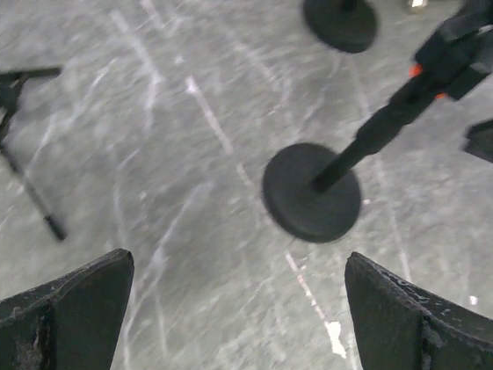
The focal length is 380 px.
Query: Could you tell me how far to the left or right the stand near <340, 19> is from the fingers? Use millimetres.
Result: 115 mm to the right.
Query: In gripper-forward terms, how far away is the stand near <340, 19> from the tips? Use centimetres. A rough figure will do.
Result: 42 cm.
